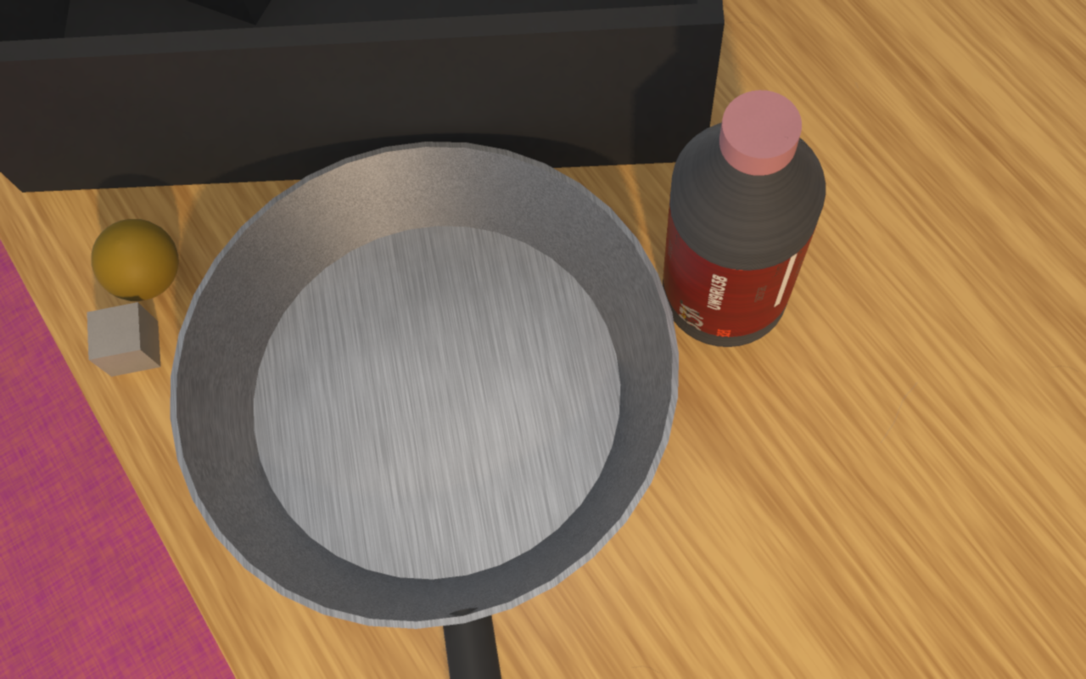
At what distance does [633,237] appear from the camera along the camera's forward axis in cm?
52.9

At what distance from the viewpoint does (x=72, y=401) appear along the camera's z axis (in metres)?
1.428

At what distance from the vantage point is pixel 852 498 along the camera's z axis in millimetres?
523

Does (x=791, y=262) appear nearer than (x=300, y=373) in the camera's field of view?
Yes

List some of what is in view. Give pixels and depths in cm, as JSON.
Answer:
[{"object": "bottle", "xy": [741, 221], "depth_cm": 44.2}, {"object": "cube", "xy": [123, 339], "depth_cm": 54.9}]

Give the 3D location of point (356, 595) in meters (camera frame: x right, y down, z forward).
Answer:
(-0.084, 0.115, 0.494)

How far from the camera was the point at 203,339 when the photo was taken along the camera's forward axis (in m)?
0.536

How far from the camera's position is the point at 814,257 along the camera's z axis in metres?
0.568

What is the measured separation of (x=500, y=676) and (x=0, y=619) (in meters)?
1.096

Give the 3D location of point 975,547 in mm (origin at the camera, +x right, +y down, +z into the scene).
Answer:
(202, 97, 511)

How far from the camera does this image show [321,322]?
56.9cm

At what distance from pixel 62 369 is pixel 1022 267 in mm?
1249

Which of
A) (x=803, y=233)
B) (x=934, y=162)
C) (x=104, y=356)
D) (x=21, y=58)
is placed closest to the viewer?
(x=803, y=233)

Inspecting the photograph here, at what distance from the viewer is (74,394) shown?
4.694 feet

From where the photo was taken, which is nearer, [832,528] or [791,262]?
[791,262]

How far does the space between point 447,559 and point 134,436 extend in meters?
0.176

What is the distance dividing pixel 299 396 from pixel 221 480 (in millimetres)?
61

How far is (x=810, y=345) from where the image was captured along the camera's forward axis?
552 mm
